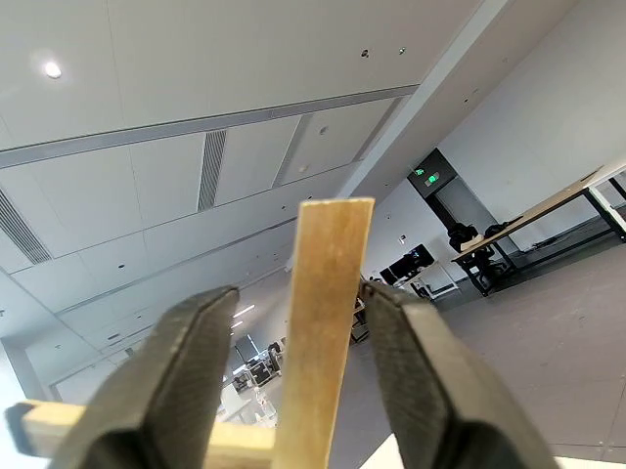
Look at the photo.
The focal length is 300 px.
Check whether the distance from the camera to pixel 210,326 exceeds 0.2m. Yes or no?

No

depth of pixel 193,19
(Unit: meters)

1.28m

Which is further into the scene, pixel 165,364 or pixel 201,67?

Pixel 201,67

